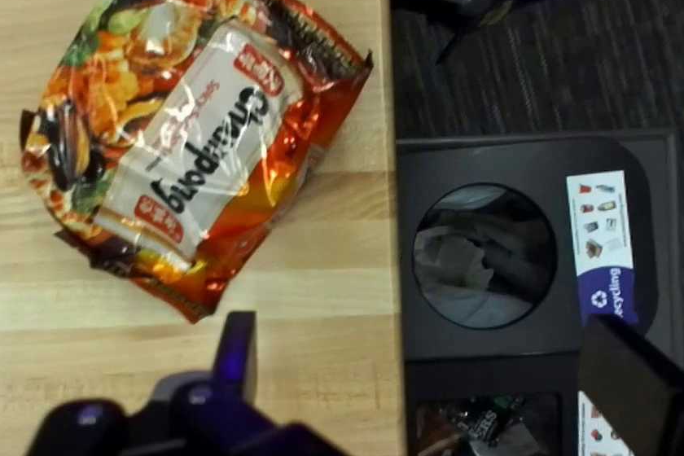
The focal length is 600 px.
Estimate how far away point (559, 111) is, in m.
1.348
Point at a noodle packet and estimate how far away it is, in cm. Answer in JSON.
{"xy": [197, 138], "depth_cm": 29.1}
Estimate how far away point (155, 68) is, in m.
0.291
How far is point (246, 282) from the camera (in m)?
0.334
